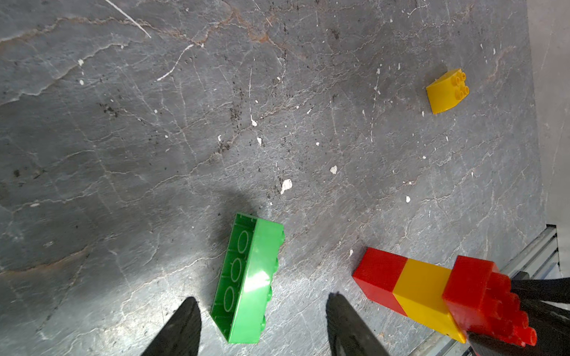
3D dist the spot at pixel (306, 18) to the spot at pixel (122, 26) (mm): 137
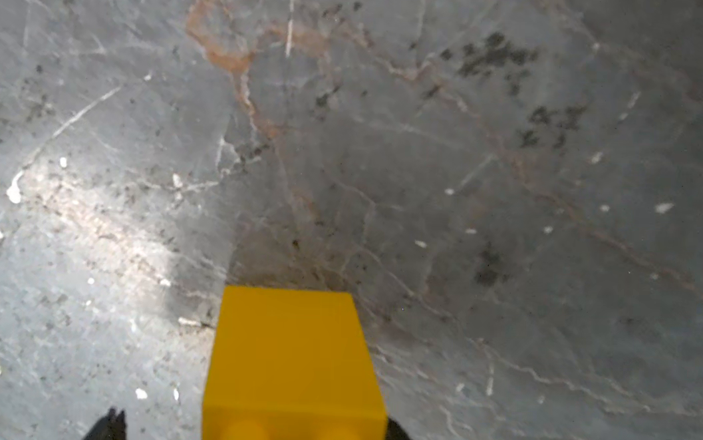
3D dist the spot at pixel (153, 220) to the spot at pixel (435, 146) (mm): 67
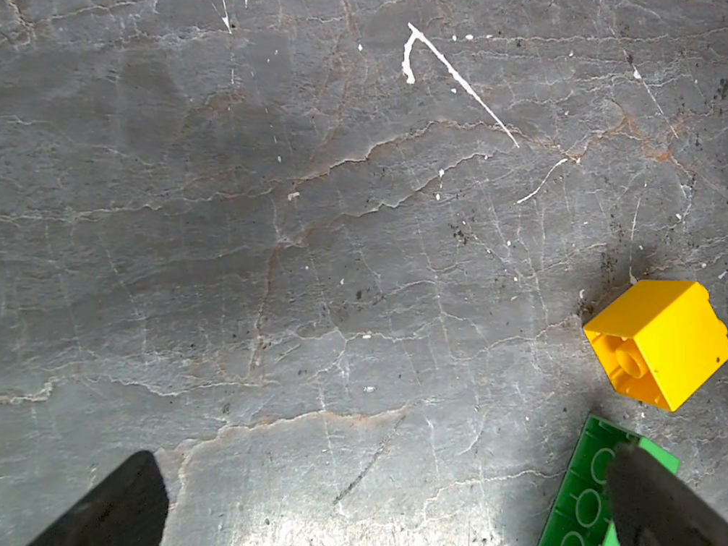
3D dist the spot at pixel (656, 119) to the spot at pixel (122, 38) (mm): 237
